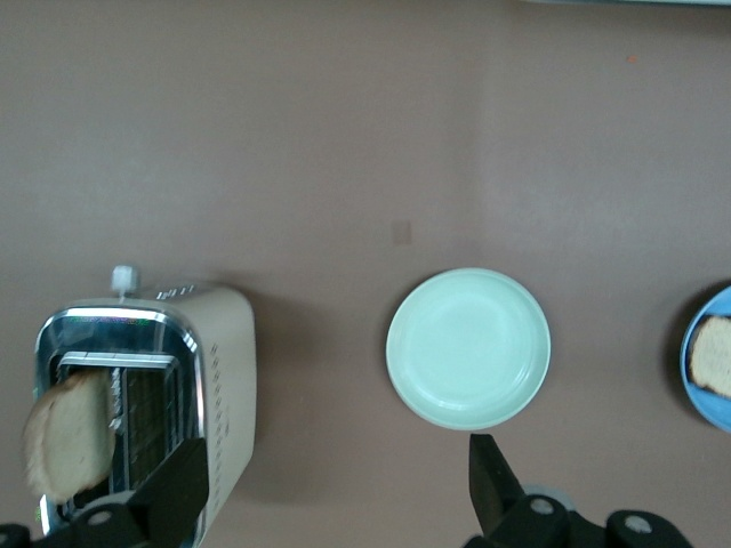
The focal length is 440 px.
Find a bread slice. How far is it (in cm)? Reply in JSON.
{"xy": [66, 434], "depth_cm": 37.1}
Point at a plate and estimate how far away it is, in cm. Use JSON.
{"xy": [468, 343], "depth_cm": 55.4}
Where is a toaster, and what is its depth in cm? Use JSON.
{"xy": [174, 345], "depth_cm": 38.2}
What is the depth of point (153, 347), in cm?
38.2
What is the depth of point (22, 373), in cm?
57.8
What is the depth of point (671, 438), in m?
0.57
